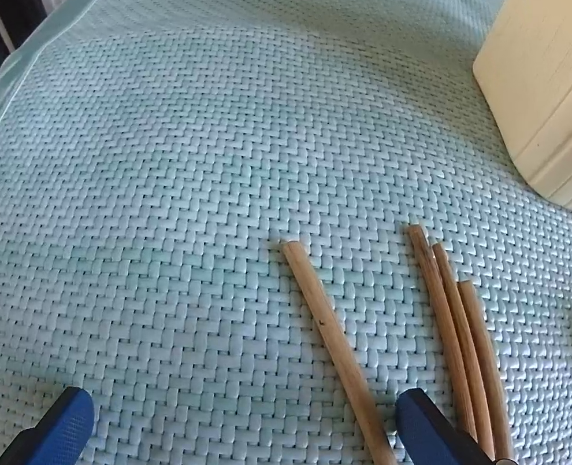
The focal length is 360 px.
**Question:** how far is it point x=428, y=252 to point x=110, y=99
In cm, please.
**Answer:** 18.7

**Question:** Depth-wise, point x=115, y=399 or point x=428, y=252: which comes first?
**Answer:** point x=115, y=399

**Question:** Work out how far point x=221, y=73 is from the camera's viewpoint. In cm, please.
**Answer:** 19.6

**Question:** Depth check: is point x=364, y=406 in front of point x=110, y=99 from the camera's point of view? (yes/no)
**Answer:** Yes.

